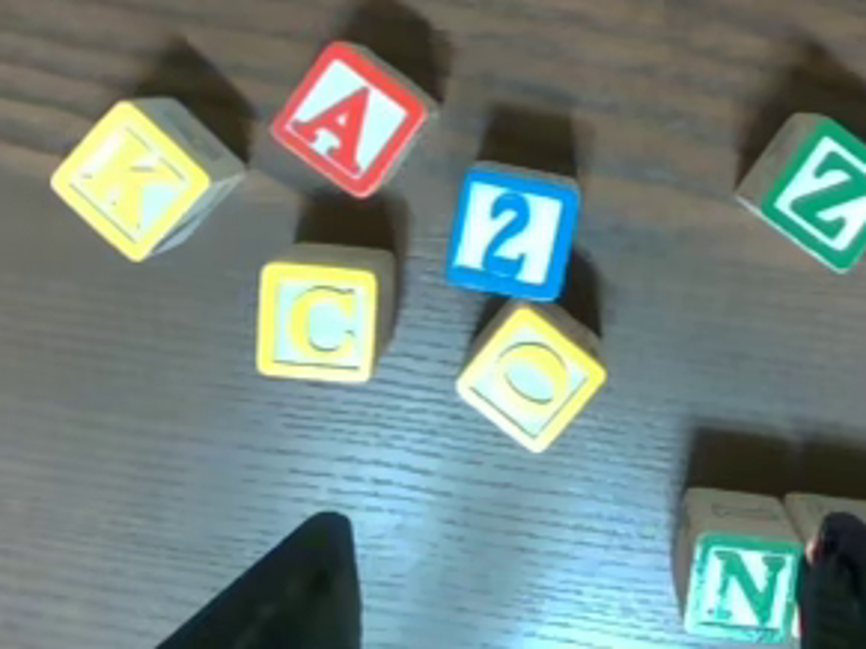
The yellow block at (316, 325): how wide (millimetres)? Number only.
30
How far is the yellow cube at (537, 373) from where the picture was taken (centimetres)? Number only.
25.2
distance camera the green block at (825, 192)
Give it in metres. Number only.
0.247
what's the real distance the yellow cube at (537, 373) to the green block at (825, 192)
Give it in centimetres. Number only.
8.8
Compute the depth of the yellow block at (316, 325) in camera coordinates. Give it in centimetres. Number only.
24.9
